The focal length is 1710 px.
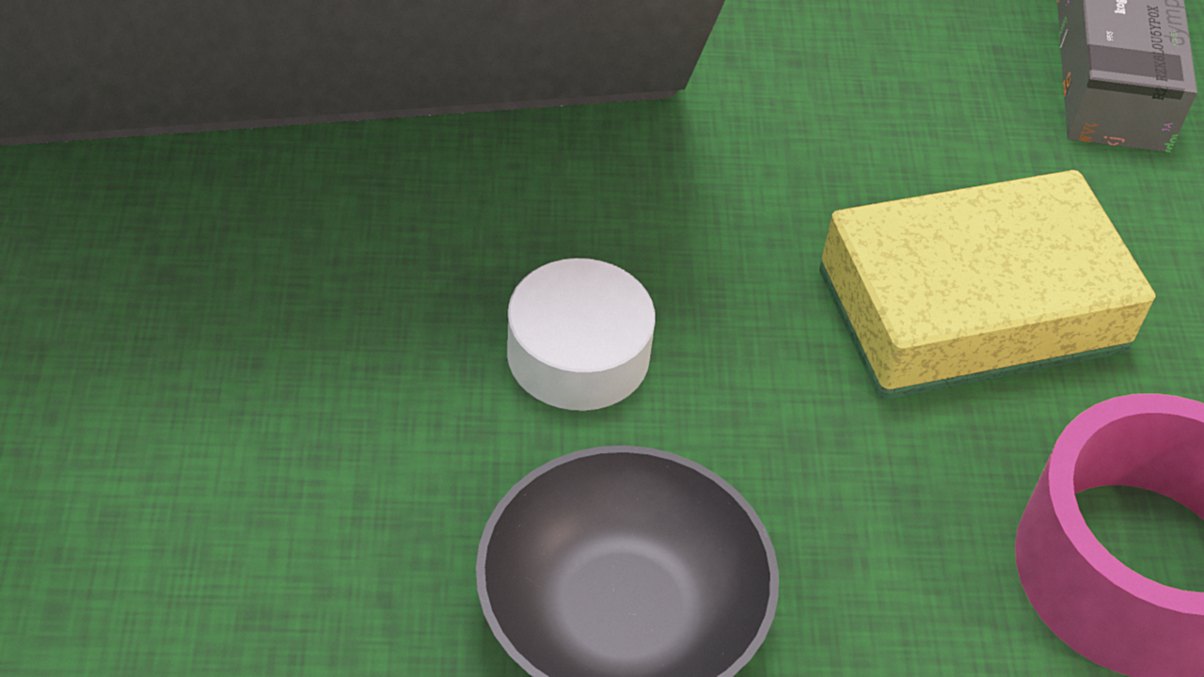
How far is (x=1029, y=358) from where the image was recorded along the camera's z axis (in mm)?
690

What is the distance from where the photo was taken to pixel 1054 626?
0.622m

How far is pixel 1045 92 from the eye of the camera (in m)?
0.805

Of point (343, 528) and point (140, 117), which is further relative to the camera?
point (140, 117)

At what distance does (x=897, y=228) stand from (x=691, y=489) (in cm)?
14.9

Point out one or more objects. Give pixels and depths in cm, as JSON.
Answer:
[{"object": "bowl", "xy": [626, 569], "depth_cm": 62.5}, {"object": "sponge", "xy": [982, 283], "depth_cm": 67.9}]

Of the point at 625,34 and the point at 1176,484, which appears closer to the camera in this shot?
the point at 1176,484

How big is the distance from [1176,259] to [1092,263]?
0.075 meters

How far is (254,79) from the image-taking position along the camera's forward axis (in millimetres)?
708

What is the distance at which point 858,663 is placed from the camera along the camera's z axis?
2.005ft

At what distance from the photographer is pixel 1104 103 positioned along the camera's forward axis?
766 millimetres

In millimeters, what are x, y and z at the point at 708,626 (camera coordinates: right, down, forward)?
(38, 103, 610)

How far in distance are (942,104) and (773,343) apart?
0.561 ft

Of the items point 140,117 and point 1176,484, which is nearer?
point 1176,484

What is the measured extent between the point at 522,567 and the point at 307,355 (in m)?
0.135

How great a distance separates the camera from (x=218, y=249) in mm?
714

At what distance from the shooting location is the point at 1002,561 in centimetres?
64.1

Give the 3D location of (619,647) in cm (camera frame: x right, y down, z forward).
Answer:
(0.6, 10.9, 60.5)
